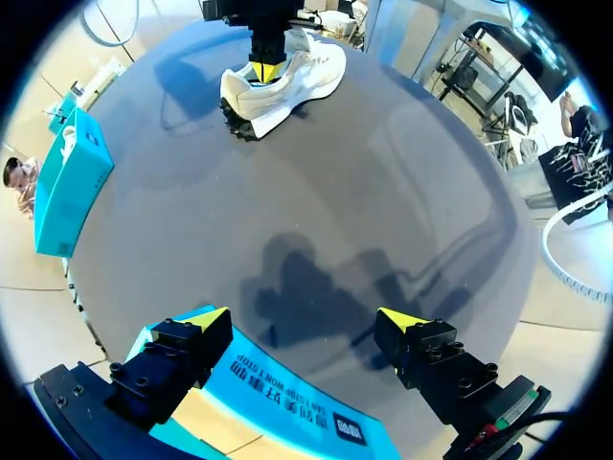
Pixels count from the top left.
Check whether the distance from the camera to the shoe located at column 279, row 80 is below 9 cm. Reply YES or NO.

NO

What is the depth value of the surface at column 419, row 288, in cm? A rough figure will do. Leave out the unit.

27

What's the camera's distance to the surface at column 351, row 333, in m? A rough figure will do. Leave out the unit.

0.26

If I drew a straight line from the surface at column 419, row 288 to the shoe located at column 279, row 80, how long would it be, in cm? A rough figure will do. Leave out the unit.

37

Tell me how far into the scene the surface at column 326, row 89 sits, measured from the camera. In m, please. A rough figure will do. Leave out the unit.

0.30

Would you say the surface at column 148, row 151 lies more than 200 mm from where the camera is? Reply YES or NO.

YES

